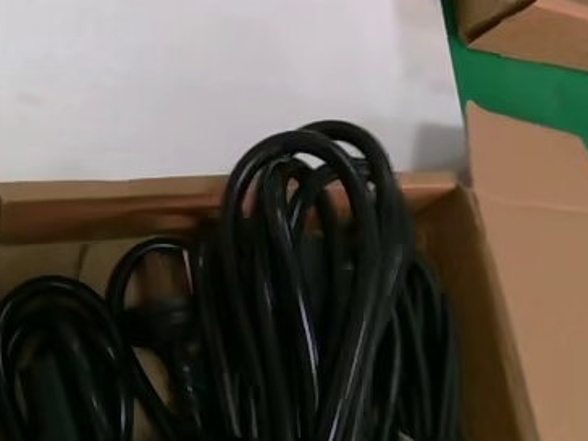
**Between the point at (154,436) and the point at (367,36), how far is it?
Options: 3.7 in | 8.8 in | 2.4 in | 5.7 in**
8.8 in

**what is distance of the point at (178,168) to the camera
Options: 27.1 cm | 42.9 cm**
27.1 cm

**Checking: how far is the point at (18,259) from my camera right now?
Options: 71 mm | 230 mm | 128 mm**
230 mm

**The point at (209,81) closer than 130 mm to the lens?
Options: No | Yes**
No

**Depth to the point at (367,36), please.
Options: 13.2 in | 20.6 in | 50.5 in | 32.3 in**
13.2 in

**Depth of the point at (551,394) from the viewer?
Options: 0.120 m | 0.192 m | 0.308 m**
0.308 m

